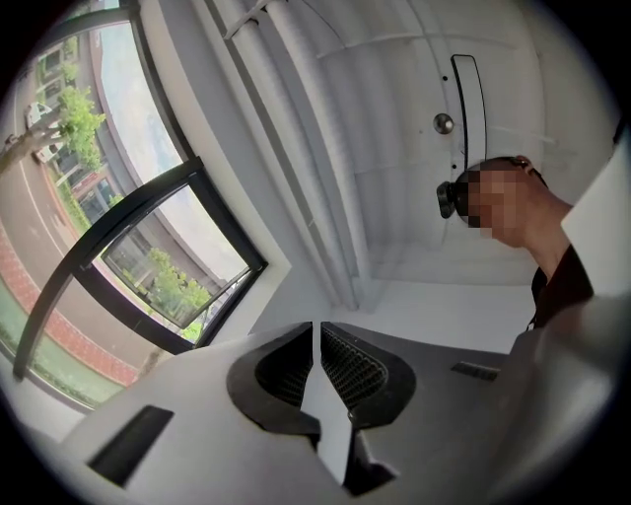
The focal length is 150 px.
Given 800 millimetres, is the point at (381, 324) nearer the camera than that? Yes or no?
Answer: no
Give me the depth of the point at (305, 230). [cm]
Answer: 103.6 centimetres
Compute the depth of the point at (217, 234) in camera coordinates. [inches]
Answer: 35.3 inches
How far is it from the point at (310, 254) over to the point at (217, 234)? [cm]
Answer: 70.9 centimetres
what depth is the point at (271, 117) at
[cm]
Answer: 54.3 centimetres
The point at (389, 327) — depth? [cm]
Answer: 139.0 centimetres
